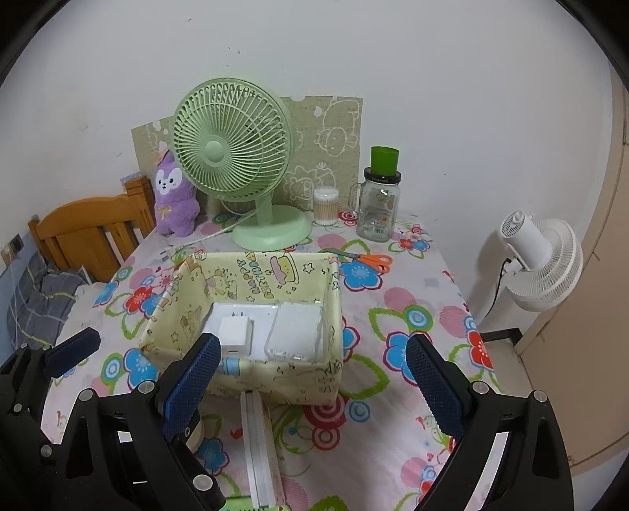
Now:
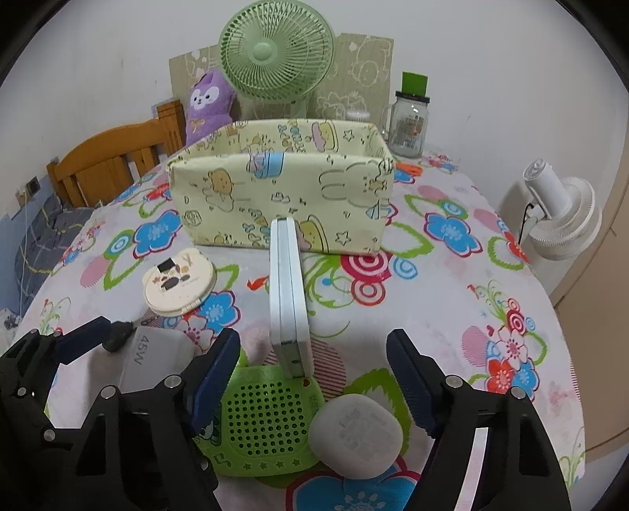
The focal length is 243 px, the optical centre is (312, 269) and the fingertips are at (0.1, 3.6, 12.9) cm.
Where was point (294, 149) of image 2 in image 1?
[255, 281]
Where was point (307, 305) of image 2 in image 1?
[278, 453]
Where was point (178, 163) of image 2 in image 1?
[150, 350]
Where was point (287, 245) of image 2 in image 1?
[254, 421]
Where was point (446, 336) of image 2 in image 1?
[389, 468]
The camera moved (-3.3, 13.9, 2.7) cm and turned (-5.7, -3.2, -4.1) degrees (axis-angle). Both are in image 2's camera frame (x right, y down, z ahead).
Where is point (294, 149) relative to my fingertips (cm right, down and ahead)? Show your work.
Same point in image 1: (255, 281)
Lens distortion: too large to triangulate
Estimated depth ≈ 29.5 cm
Right of the camera ≈ -2.5 cm
Down from the camera ≈ -16.1 cm
From the fingertips = (right, down, depth) − fingertips = (-2.5, -16.1, 29.5) − (0.1, 3.6, 12.9) = (-2.6, -19.7, 16.6) cm
Between the fingers? no
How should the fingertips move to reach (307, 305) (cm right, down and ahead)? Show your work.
Same point in image 1: (278, 453)
Lens distortion: too large to triangulate
Estimated depth ≈ 19.1 cm
Right of the camera = (x − centre x) × depth / focal length = (307 − 312) × 19.1 / 243 = -0.4 cm
Down from the camera = (y − centre y) × depth / focal length = (305 − 269) × 19.1 / 243 = 2.8 cm
From the fingertips = (right, down, depth) − fingertips = (-0.4, 2.8, 19.1) − (0.1, 3.6, 12.9) = (-0.5, -0.8, 6.2) cm
Between the fingers? no
